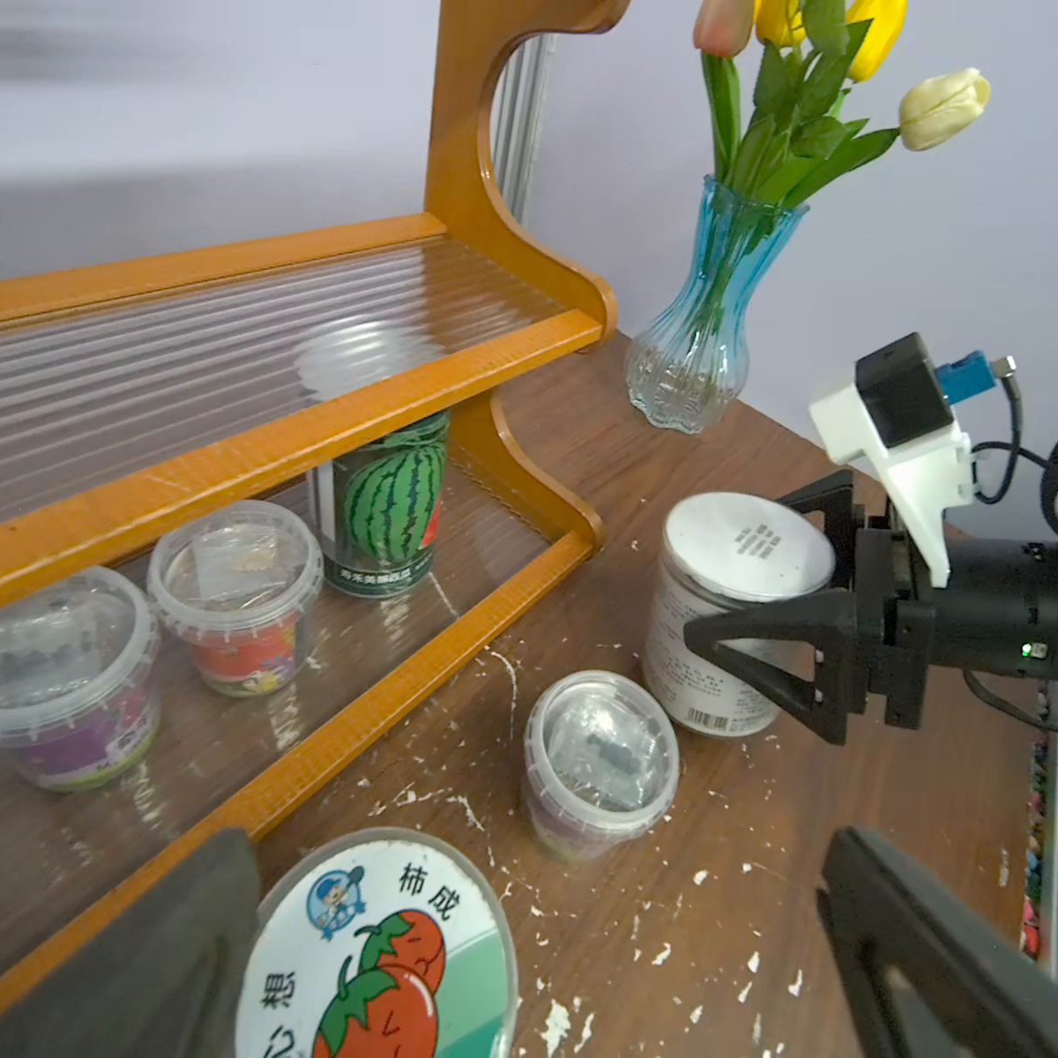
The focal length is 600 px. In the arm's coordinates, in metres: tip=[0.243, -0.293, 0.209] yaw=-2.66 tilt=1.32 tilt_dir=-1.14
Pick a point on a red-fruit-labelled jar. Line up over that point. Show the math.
Red-fruit-labelled jar: at (385, 953)
Spot straight below the gripper: (455, 1026)
Error right in the picture ≈ -0.023 m
Error up in the picture ≈ 0.015 m
Picture right, in the arm's axes = (cos(yaw), sin(yaw)) = (cos(-2.66), sin(-2.66)) = (-0.886, -0.463)
Picture up, in the arm's axes = (-sin(yaw), cos(yaw)) = (0.463, -0.886)
Move = error right × picture right + error up × picture up = -0.023 × (-0.886, -0.463) + 0.015 × (0.463, -0.886) = (0.027, -0.003) m
Goal = tip + move = (0.243, -0.293) + (0.027, -0.003) = (0.270, -0.296) m
Length of the move = √(0.027² + (-0.003)²) = 0.027 m
Already lined up (within 0.02 m)? 0.027 ≥ 0.02, so no
